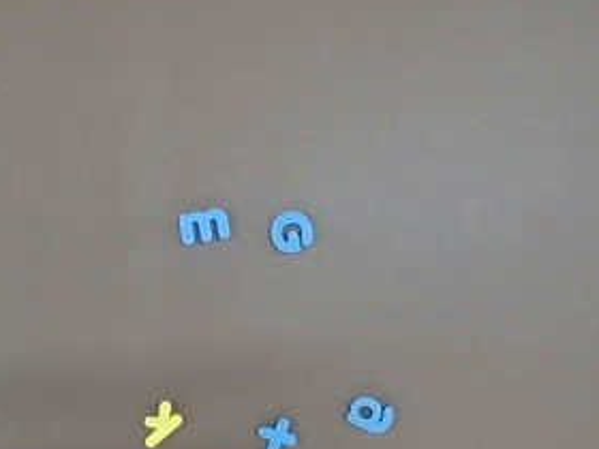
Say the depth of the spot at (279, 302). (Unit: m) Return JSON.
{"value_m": 0.630}
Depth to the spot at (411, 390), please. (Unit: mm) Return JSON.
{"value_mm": 626}
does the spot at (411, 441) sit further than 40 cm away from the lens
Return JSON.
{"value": true}
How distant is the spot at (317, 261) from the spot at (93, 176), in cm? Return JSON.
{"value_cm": 18.3}
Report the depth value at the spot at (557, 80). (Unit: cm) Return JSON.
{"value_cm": 63.8}
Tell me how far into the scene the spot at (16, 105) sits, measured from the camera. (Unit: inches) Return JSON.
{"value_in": 25.2}
